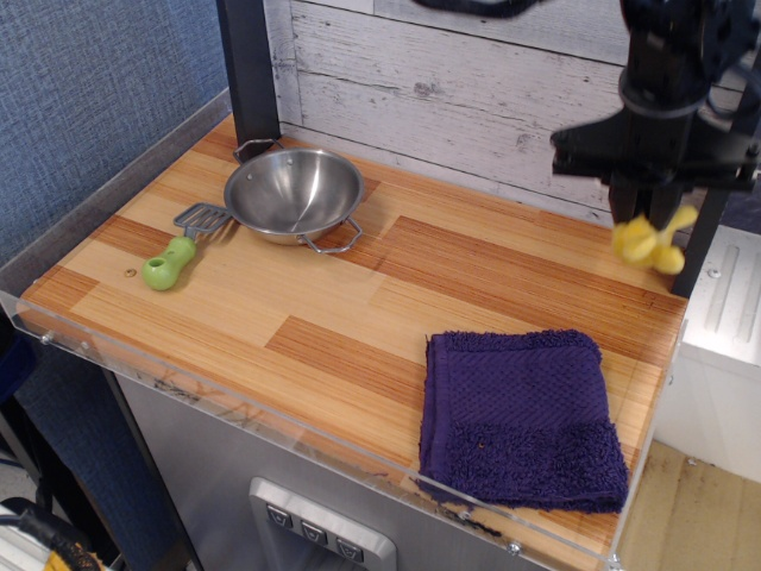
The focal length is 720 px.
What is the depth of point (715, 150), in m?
0.362
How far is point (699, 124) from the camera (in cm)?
37.2
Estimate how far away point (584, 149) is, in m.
0.380
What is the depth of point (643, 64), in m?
0.321
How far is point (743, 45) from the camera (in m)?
0.311
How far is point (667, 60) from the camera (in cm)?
30.7
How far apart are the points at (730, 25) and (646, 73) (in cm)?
3.9
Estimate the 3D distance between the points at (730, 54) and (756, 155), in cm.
7.0
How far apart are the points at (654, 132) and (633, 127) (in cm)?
1.0
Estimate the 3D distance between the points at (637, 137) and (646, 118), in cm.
2.5
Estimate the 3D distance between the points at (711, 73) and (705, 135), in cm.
6.7
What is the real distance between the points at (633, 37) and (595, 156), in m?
0.091
